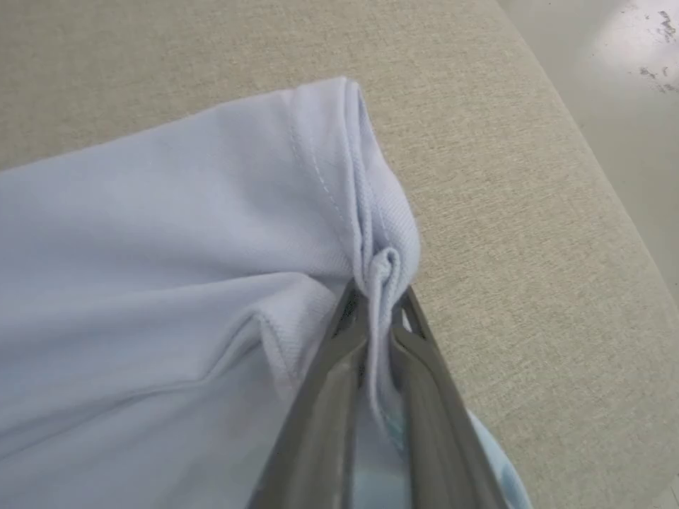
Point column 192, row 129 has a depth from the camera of 14.8 cm.
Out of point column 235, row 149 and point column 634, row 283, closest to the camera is point column 235, row 149.
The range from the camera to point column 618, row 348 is 16.1 cm.
